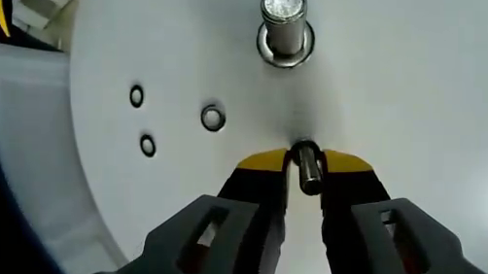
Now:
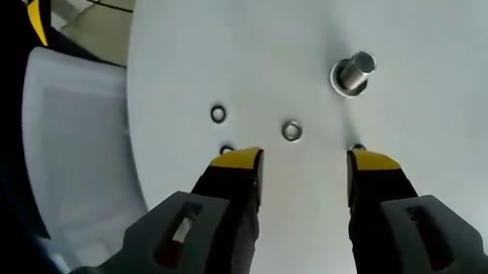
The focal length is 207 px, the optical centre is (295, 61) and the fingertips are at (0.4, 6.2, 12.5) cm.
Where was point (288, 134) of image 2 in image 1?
[208, 122]
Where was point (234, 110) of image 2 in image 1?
[152, 91]
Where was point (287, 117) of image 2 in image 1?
[207, 99]
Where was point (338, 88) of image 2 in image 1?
[272, 58]
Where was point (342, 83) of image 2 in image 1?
[274, 47]
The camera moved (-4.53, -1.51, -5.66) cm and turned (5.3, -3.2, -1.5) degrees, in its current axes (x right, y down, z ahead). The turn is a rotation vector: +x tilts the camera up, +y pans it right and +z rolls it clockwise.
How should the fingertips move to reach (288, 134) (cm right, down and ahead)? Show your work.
In image 1: (208, 122)
Lens distortion: too large to triangulate
Depth: about 18.4 cm
Right of the camera: about -0.6 cm
Down from the camera: about 6.8 cm
Offset = (right, down, depth) - fingertips = (-0.6, 6.8, 18.4) - (0.4, 6.2, 12.5) = (-1.0, 0.6, 5.9) cm
Between the fingers? no
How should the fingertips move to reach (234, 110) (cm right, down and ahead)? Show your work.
In image 1: (152, 91)
Lens distortion: too large to triangulate
Depth: about 19.2 cm
Right of the camera: about -6.0 cm
Down from the camera: about 4.7 cm
Offset = (right, down, depth) - fingertips = (-6.0, 4.7, 19.2) - (0.4, 6.2, 12.5) = (-6.4, -1.5, 6.7) cm
Between the fingers? no
